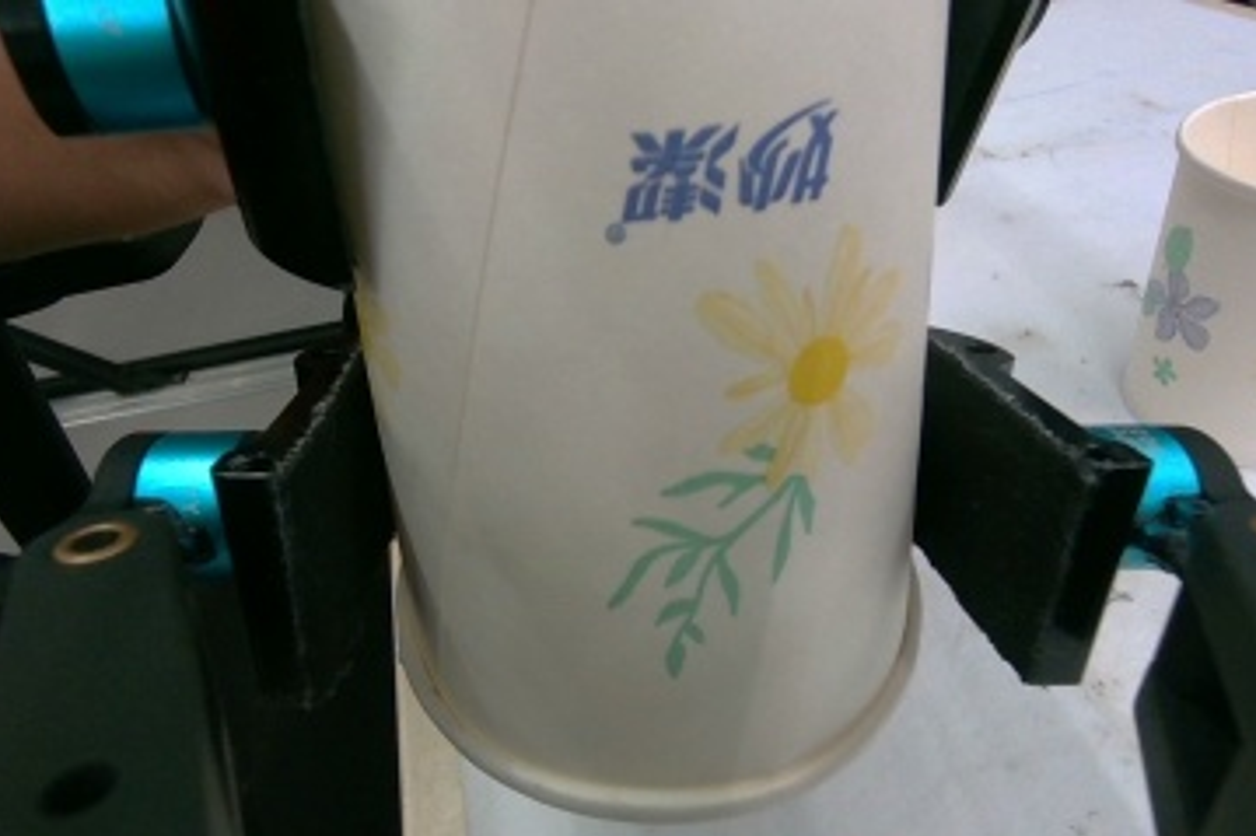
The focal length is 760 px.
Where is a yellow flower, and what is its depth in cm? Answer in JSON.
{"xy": [813, 341], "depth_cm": 6.9}
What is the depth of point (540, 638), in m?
0.080
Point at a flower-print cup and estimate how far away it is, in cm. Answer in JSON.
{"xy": [1226, 372], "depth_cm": 19.5}
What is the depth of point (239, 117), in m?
0.076
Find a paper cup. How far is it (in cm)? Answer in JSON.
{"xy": [641, 166], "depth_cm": 6.0}
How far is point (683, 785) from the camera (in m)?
0.084
